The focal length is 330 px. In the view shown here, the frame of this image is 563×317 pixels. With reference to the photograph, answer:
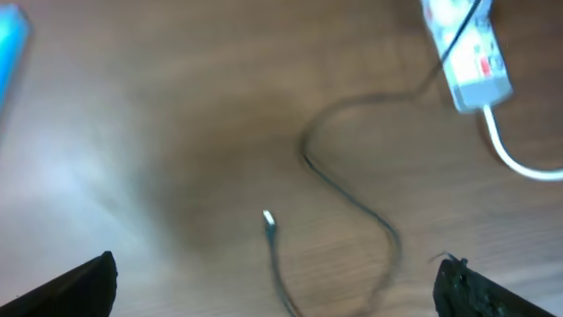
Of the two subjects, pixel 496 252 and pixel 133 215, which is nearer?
pixel 496 252

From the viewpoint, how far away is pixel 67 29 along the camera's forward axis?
0.51 metres

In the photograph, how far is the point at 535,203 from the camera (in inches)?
15.98

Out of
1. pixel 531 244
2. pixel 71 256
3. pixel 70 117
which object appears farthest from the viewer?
pixel 70 117

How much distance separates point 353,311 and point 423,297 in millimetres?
86

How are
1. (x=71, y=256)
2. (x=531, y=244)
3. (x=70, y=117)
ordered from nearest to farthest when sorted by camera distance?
(x=531, y=244), (x=71, y=256), (x=70, y=117)

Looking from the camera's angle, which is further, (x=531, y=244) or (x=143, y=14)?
(x=143, y=14)

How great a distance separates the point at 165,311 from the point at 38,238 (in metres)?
0.21

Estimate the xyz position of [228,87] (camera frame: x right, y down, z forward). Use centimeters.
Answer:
(-7.4, -10.1, 46.5)

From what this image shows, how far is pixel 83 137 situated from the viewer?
0.47 meters

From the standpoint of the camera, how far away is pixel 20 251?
45.6cm

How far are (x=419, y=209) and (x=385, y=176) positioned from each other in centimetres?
5.8

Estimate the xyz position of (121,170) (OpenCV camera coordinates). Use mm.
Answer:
(-225, 17, 461)

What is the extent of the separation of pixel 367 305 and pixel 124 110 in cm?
42.1

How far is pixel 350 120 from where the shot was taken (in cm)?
44.2

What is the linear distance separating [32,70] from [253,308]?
486 mm

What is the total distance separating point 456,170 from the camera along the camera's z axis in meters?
0.42

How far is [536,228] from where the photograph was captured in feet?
1.32

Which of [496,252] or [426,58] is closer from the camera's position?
[496,252]

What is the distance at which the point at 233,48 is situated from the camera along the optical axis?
474 millimetres

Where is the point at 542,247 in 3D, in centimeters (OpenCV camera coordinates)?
(31.1, 10.6, 39.8)

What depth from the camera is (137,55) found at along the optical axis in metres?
0.49

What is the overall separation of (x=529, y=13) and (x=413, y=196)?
295mm
